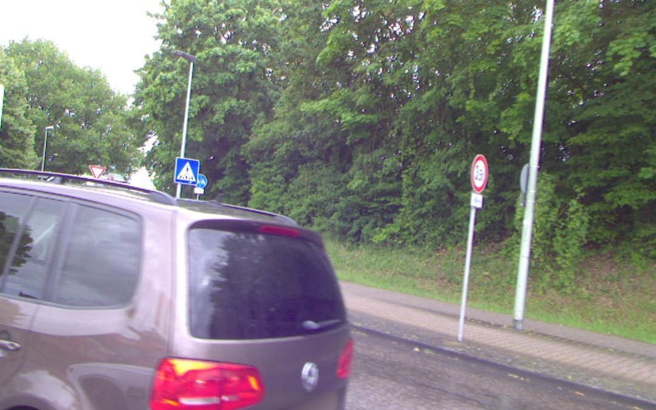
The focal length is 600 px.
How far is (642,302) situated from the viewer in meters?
14.9

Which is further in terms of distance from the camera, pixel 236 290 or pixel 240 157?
pixel 240 157

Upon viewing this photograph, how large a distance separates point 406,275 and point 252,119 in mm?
14289

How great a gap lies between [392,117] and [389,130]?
0.54m

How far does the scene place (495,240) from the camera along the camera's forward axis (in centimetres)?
1902

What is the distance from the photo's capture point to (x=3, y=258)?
10.2ft

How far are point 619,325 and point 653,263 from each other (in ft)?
9.22

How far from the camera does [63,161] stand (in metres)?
69.6

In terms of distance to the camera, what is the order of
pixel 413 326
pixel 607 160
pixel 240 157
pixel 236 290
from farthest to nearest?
pixel 240 157 > pixel 607 160 > pixel 413 326 > pixel 236 290

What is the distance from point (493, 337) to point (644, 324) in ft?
17.5

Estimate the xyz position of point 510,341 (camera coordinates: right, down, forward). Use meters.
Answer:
(3.15, 2.30, 10.62)

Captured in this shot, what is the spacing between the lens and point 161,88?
88.5ft

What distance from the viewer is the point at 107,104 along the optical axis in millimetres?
72245

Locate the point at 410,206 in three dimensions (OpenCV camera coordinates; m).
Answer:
(2.65, 0.05, 19.59)

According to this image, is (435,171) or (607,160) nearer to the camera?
(607,160)

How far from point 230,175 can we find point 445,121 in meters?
13.3

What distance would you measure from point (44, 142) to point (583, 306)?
7165 centimetres

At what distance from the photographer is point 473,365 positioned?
8.93m

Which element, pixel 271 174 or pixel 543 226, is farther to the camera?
pixel 271 174

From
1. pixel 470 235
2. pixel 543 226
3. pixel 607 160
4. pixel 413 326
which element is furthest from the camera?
pixel 470 235

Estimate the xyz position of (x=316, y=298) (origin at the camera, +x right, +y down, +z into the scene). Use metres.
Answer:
(-0.07, 0.50, 3.32)

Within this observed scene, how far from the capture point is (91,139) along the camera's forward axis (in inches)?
2697

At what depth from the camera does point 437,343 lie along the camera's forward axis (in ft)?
31.7
